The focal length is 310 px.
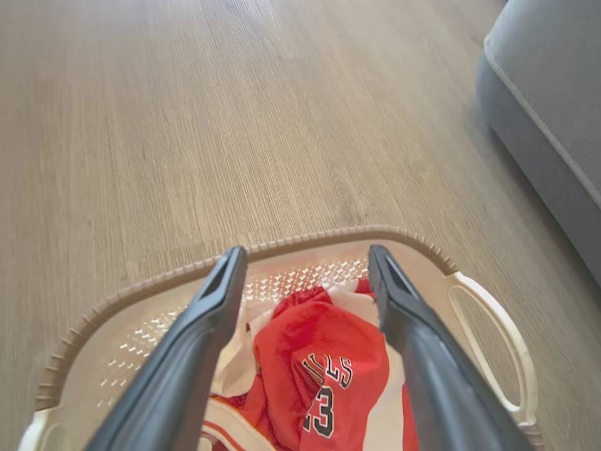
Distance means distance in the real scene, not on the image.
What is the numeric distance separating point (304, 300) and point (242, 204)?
17.3 cm

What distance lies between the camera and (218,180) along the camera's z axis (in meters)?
0.42

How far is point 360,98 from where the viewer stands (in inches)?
20.82

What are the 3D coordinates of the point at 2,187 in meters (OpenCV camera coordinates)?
(-0.363, -0.046, 0.378)

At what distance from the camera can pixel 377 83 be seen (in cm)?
55.1

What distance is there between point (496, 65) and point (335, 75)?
26.0 centimetres

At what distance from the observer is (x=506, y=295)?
40.7cm

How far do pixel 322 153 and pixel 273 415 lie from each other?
1.149ft

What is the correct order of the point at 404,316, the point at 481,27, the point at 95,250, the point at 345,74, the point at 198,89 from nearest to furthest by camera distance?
the point at 404,316
the point at 95,250
the point at 198,89
the point at 345,74
the point at 481,27

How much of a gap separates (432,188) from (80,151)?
50.2 cm

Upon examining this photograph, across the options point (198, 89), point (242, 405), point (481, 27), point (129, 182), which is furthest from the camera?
point (481, 27)

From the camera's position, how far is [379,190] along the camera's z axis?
45.1cm

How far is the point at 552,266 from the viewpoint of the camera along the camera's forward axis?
439mm

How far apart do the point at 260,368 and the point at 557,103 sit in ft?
1.55

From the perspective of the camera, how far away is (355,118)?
50.8 centimetres

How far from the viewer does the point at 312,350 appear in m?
0.24

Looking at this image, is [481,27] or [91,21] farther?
[481,27]

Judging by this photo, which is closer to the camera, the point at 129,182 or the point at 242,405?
the point at 242,405

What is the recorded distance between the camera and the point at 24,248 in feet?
1.16

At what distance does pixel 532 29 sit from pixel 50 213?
65.3 centimetres

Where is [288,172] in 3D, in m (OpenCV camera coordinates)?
(-0.017, -0.077, 0.443)

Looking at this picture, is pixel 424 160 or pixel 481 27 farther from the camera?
pixel 481 27

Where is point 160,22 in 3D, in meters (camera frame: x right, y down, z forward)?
(-0.249, -0.362, 0.538)
